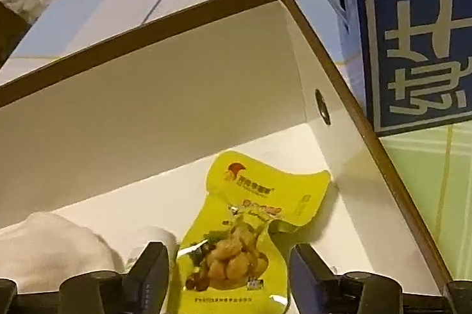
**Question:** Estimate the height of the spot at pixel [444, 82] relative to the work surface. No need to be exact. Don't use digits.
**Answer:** four centimetres

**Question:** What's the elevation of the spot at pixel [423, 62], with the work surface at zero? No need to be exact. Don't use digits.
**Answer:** six centimetres

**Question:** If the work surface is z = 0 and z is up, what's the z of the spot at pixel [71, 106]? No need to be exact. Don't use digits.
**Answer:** nine centimetres

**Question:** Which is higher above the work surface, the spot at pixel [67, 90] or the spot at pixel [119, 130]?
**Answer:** the spot at pixel [67, 90]

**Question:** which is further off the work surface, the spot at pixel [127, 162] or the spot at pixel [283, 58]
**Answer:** the spot at pixel [283, 58]

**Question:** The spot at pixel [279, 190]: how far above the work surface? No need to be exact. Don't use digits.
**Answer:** zero centimetres

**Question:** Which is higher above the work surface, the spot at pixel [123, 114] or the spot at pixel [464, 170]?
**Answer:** the spot at pixel [123, 114]

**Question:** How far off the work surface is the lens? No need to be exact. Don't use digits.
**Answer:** twenty-six centimetres

